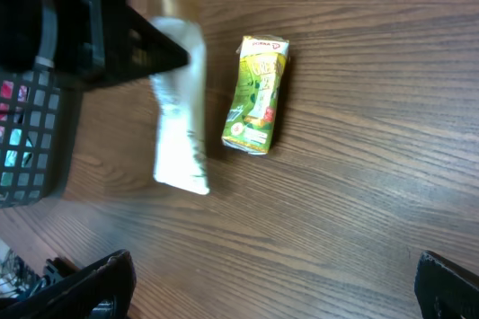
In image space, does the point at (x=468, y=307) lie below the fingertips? yes
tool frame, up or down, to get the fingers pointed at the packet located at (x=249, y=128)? down
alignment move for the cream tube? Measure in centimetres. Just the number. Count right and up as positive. -10.2, +1.5
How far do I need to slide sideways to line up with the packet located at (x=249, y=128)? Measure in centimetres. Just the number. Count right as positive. -2.8
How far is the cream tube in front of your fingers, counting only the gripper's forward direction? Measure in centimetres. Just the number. 24.4
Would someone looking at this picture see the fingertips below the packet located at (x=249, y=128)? yes
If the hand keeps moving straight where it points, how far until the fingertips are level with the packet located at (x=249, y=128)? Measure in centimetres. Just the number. 23.8
